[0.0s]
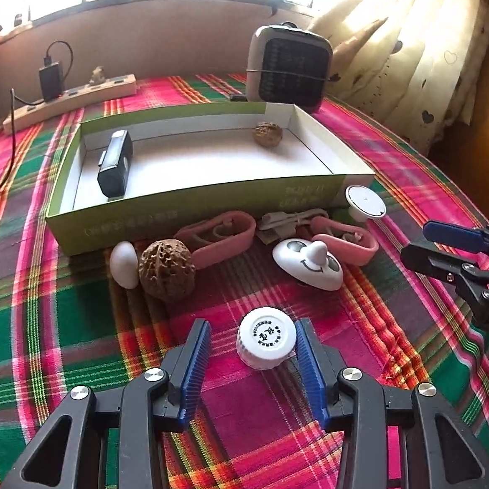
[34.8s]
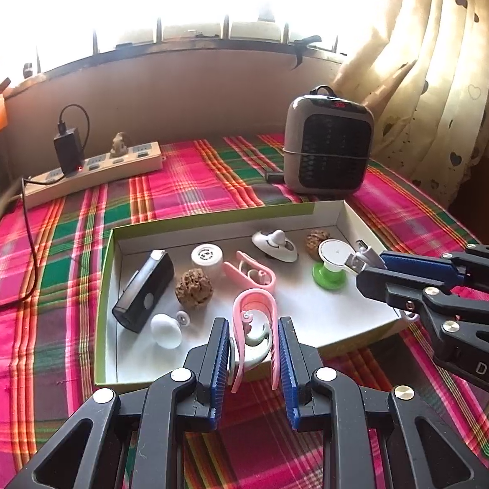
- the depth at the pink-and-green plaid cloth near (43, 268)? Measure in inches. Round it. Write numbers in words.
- eight inches
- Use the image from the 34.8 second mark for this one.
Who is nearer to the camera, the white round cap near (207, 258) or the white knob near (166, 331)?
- the white knob
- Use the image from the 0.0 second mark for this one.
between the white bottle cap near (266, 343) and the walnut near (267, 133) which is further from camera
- the walnut
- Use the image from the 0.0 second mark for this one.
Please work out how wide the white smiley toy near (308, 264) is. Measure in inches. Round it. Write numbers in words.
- one inch
